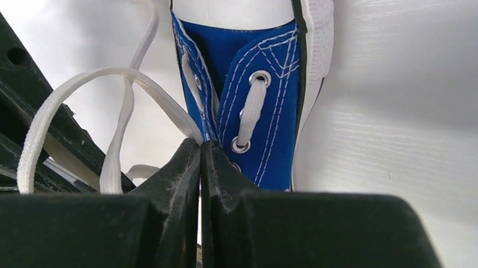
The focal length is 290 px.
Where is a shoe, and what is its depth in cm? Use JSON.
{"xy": [252, 2], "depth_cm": 11.1}
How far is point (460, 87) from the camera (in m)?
0.116
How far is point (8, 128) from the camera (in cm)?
13.3
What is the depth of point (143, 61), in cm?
24.6
